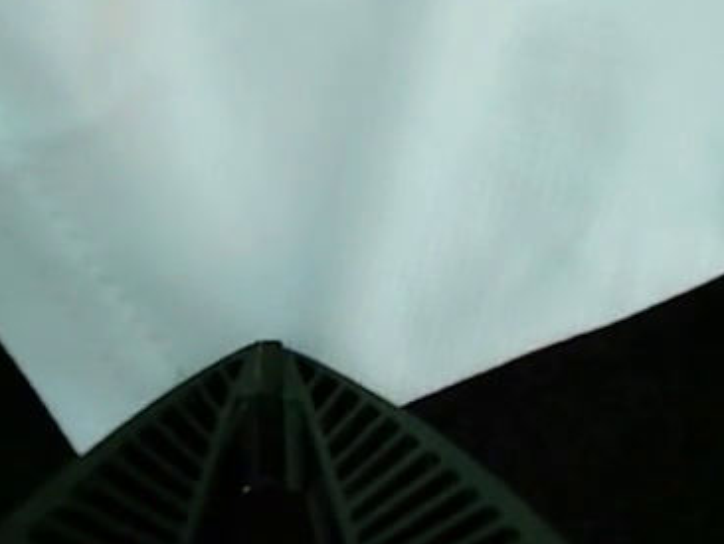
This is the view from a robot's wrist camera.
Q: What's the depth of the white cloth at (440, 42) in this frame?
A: ~12.8 centimeters
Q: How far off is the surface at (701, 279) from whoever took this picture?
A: ~13.3 centimeters
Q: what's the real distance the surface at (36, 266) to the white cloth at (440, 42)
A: ~7.1 centimeters
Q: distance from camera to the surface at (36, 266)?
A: ~14.2 centimeters
